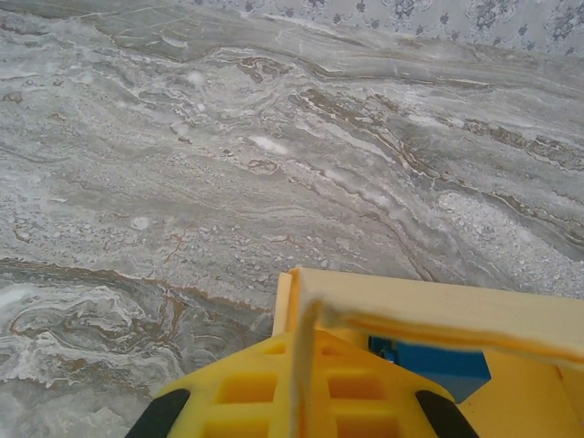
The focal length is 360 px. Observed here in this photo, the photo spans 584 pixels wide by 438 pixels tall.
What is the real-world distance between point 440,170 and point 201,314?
216 mm

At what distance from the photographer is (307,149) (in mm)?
284

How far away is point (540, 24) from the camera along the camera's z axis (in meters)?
0.48

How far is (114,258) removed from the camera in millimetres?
200

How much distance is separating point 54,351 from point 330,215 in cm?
16.9

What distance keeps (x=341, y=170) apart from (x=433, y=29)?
1.118 feet

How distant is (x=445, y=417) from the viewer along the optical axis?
0.06m

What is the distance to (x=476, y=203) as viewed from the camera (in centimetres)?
27.1

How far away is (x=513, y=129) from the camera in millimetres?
348

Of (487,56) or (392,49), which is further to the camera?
(487,56)

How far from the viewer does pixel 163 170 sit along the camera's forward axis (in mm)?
248

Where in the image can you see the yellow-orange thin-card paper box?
(429,309)

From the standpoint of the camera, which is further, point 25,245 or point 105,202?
point 105,202

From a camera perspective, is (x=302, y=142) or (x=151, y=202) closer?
(x=151, y=202)

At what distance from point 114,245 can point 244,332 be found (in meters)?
0.09

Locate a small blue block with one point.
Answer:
(429, 363)

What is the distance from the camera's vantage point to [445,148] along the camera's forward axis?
31.1 cm

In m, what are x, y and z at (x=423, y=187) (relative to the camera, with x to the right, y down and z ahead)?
(0.098, -0.025, 0.274)

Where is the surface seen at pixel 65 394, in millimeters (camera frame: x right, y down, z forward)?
(-101, 76, 155)
